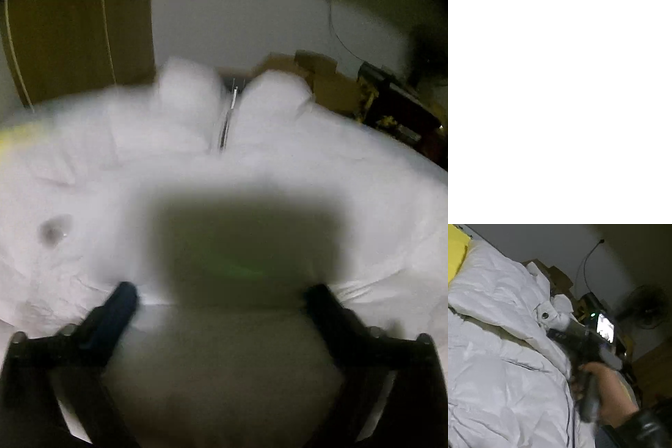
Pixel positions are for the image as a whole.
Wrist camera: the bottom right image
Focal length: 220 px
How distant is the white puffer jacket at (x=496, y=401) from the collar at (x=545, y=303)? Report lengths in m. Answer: 0.331 m.
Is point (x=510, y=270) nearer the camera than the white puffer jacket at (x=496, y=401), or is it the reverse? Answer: The white puffer jacket at (x=496, y=401).
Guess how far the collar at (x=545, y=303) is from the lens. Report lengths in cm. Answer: 51.6 cm.
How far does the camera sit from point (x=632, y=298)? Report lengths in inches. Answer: 78.2 in.
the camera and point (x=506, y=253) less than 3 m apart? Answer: Yes.
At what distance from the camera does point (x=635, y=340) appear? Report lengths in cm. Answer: 245.4 cm.
